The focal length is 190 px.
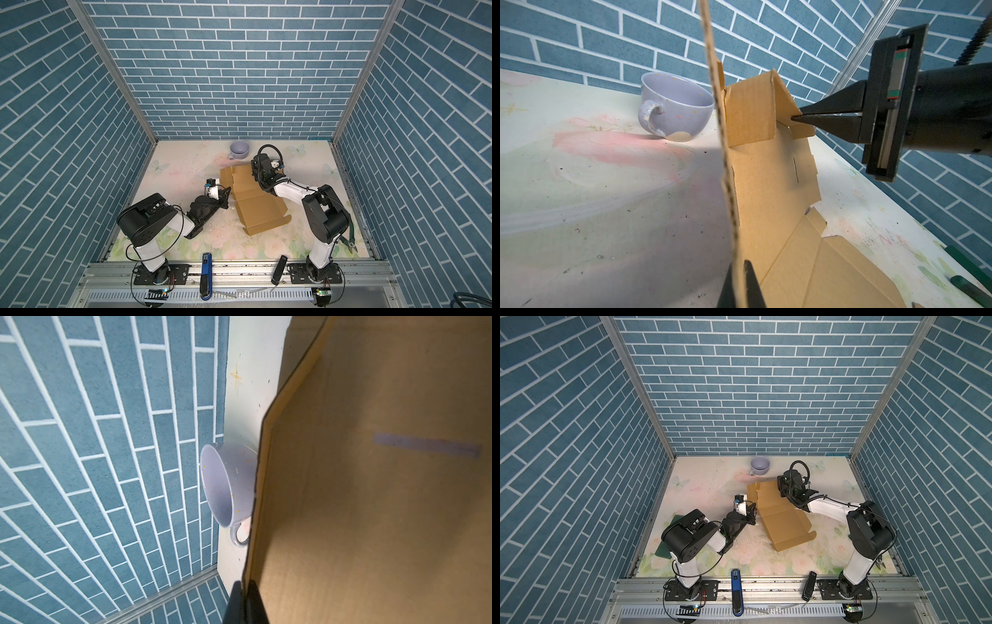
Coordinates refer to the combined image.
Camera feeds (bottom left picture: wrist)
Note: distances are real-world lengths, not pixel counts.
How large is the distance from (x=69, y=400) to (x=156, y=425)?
11.9 centimetres

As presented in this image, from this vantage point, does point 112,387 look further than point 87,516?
No

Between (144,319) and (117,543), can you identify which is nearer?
(144,319)

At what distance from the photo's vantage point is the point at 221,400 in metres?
0.400

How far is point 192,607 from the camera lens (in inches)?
25.93

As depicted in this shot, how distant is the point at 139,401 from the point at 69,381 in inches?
3.41

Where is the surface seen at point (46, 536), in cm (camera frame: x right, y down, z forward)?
(-38.4, 11.8, 34.8)

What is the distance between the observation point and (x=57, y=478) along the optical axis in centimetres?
31.1

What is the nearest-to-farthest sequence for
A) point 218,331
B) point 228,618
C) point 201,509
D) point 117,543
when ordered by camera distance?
point 228,618 → point 218,331 → point 117,543 → point 201,509

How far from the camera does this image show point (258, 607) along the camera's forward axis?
0.235 ft

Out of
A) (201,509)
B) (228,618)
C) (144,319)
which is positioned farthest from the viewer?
(201,509)

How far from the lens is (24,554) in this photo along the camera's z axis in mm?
344

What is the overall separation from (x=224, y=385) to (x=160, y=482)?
0.789 ft

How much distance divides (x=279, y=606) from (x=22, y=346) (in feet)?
1.251

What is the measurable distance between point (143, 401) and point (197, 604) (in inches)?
26.42

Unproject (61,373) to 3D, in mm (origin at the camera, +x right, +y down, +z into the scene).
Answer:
(-247, -119, 255)

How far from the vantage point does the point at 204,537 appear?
0.628 meters

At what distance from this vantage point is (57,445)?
0.950 feet

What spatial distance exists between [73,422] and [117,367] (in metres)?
0.105

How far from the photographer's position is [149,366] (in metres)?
0.303

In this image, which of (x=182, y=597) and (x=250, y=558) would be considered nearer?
(x=250, y=558)

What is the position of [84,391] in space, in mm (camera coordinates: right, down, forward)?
(-234, -106, 276)

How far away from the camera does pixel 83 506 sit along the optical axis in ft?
1.178
